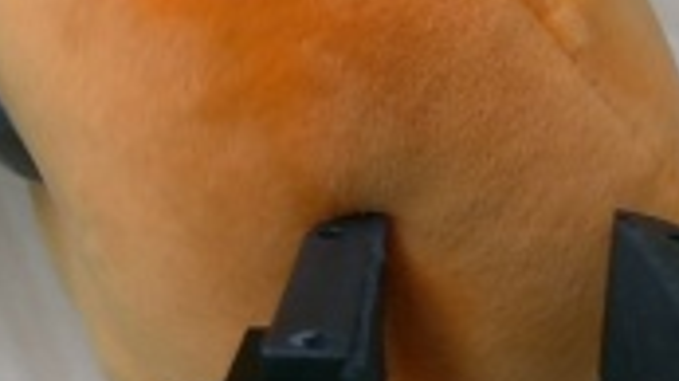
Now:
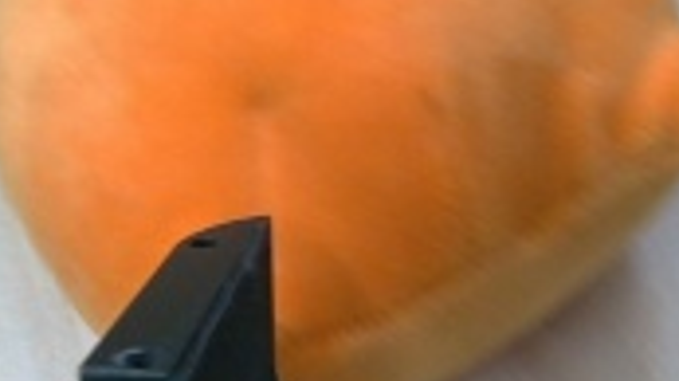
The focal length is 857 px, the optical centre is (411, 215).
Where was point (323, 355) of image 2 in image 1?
moved
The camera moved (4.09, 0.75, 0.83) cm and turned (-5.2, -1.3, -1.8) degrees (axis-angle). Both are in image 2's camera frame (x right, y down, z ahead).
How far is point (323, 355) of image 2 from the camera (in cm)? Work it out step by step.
In image 1: it moved, so can't triangulate
Estimated depth ≈ 11.8 cm
